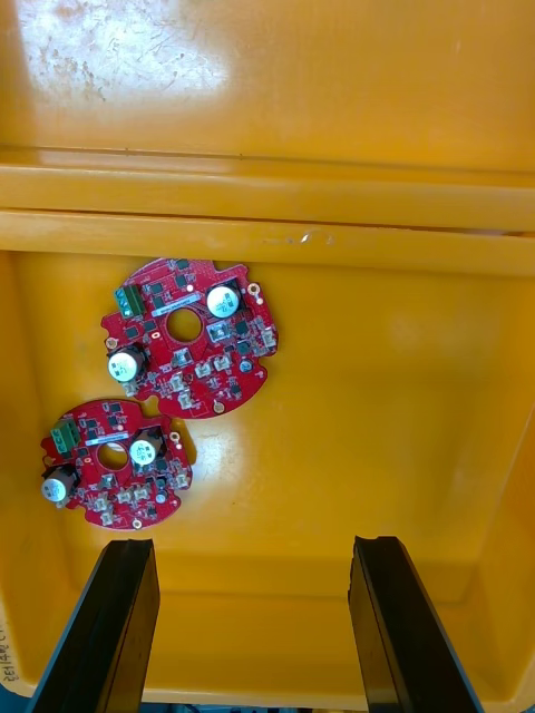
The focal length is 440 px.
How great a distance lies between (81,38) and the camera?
0.192m

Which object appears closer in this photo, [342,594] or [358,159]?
[358,159]

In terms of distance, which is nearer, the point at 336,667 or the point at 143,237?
the point at 143,237

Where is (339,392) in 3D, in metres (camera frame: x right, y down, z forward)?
(0.049, 0.028, 0.260)

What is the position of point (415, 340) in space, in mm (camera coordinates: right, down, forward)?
(89, -3, 246)

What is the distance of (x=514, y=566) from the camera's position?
276 millimetres

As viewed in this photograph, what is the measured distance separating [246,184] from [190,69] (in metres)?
0.084

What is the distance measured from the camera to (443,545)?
0.309 meters

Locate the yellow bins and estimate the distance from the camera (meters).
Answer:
(124,55), 0.195 meters

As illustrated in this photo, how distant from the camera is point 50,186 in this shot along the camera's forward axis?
0.156 metres

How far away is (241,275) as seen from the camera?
230 mm

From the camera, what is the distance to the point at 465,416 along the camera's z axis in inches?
10.47

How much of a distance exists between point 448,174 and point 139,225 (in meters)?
0.143

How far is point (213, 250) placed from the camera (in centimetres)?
16.5

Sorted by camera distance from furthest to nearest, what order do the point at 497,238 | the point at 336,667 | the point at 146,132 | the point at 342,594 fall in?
1. the point at 342,594
2. the point at 336,667
3. the point at 146,132
4. the point at 497,238

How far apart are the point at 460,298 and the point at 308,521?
0.582ft

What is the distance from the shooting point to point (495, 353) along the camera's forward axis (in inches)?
9.82

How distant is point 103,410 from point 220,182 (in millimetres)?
167
